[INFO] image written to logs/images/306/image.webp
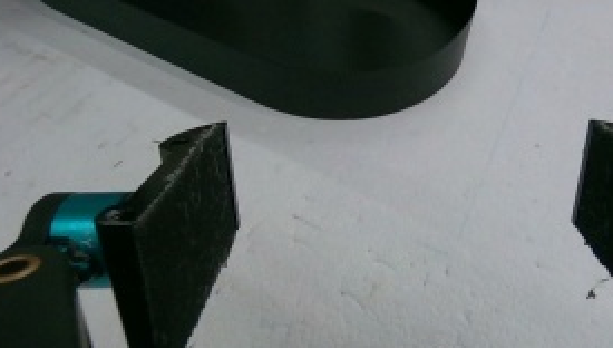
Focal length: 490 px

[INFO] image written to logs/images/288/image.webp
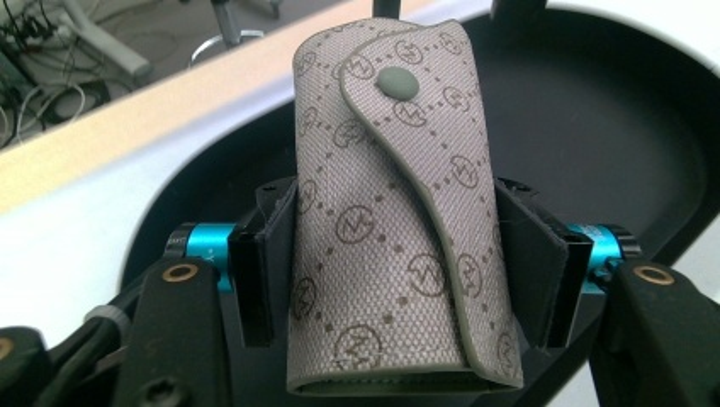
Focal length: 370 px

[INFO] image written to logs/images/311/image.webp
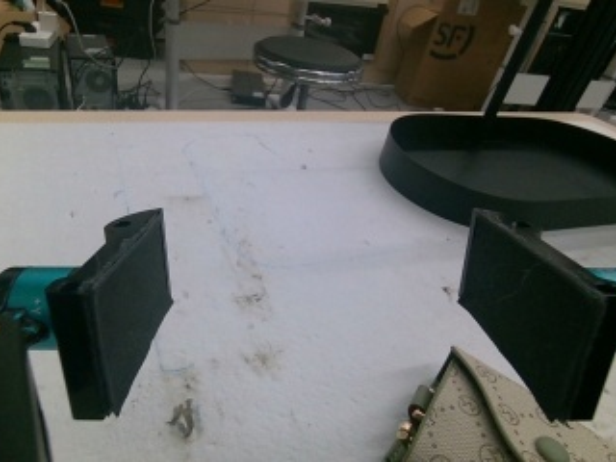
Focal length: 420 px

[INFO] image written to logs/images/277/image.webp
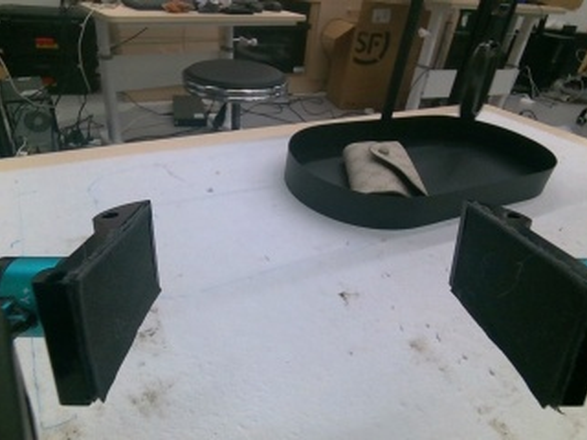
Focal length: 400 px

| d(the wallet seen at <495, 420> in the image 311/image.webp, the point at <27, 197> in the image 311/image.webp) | 28.2 cm |
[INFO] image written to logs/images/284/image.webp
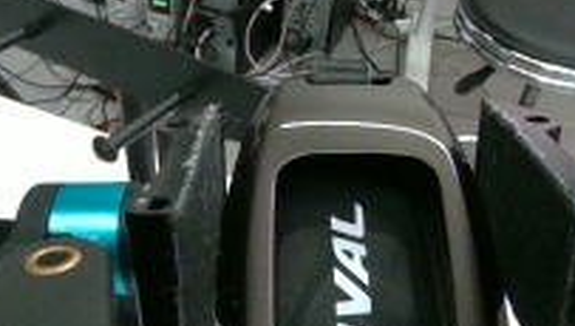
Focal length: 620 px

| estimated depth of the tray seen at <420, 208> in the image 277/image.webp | 32.0 cm |
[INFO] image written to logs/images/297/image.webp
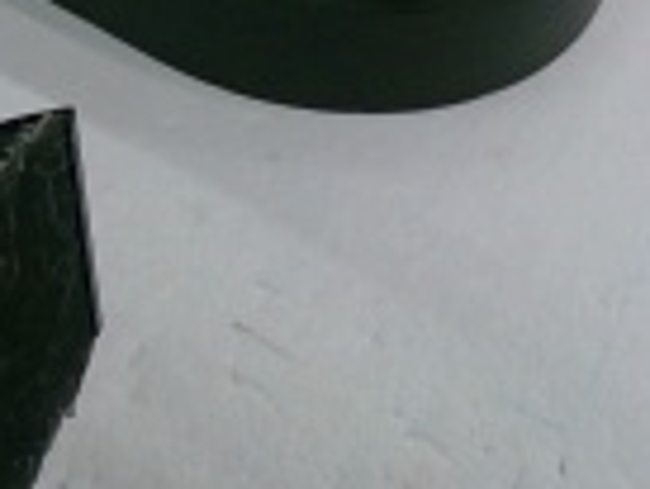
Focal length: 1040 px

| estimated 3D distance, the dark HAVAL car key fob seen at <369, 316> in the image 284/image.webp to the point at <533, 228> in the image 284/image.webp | 2.8 cm |
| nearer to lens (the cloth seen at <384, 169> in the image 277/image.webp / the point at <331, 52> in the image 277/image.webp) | the cloth seen at <384, 169> in the image 277/image.webp |
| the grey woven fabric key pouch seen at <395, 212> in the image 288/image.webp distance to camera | 8.6 cm |
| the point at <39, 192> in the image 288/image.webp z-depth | 18.8 cm |
